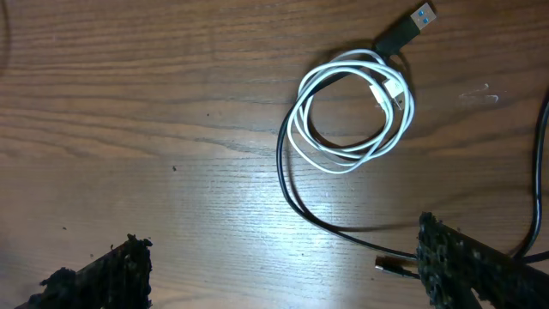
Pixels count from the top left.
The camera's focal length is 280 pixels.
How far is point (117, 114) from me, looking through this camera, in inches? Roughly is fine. 10in.
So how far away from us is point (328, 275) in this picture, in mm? About 285mm.
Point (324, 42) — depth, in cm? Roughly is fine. I'd say 21cm.
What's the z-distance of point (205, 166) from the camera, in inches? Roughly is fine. It's 10in away.
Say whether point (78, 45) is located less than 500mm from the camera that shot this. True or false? true
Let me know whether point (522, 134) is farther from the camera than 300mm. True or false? false
